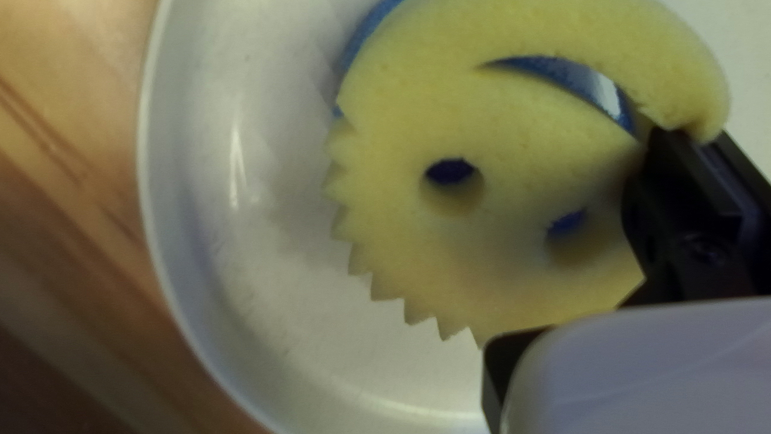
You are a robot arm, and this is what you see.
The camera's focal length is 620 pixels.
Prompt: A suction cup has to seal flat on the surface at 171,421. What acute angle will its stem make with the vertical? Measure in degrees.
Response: 0

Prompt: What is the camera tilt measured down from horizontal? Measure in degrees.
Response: 60

